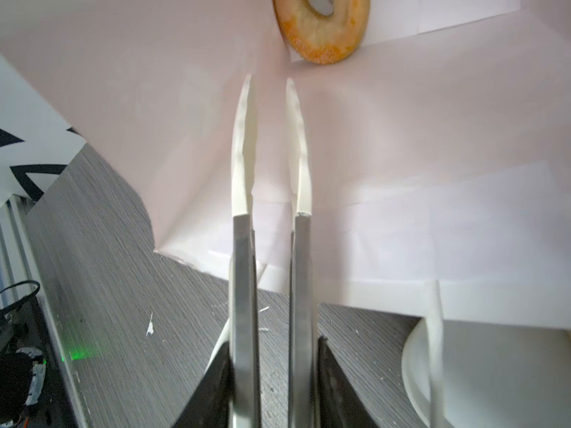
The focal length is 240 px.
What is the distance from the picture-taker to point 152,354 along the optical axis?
23.5cm

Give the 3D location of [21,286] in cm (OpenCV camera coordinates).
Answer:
(-37.2, 9.5, 32.0)

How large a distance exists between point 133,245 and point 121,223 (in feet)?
0.133

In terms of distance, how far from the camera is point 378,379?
0.575ft

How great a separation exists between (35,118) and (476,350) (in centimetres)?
62.4

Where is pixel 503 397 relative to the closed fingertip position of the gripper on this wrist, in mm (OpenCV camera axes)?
(139, 54, 60)

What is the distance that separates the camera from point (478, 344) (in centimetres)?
16.4

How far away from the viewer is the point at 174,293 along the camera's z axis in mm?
249

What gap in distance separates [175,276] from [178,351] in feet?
0.229

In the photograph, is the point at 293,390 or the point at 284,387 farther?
the point at 284,387

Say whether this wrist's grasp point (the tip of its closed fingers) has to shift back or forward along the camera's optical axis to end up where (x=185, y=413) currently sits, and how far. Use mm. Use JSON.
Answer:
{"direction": "back", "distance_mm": 41}

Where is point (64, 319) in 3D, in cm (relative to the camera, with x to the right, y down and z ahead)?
(-27.6, 12.3, 28.5)

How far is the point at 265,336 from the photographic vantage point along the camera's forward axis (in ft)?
0.682

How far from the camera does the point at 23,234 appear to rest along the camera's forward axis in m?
0.361

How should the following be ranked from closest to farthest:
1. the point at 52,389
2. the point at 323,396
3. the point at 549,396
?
the point at 323,396, the point at 549,396, the point at 52,389

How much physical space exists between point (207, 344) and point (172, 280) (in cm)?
7.6

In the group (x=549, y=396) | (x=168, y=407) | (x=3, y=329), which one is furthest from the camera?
(x=3, y=329)

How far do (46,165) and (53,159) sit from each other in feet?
0.051

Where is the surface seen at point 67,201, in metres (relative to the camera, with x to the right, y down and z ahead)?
(-0.334, -0.018, 0.354)

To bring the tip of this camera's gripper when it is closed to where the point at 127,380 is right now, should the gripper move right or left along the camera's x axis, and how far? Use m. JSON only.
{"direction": "left", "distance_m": 0.155}

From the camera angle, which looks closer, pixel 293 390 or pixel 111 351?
pixel 293 390

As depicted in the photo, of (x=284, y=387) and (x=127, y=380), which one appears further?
(x=127, y=380)

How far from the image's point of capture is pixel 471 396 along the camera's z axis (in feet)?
0.516

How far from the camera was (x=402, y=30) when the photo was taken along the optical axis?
0.195 m

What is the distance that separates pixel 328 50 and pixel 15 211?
1.786 ft

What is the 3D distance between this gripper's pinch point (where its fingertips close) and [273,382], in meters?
0.127

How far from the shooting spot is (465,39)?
0.585 feet
